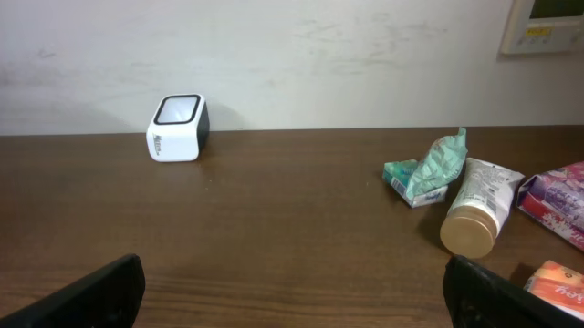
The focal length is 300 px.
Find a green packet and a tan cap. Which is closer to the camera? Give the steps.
Green packet: pixel (424, 176), depth: about 35.6 cm
Tan cap: pixel (469, 228), depth: about 29.4 cm
Compare the depths: 29.4 < 35.6
Closer: tan cap
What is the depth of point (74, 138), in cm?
65.6
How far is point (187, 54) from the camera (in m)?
0.577
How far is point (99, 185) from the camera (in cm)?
47.6
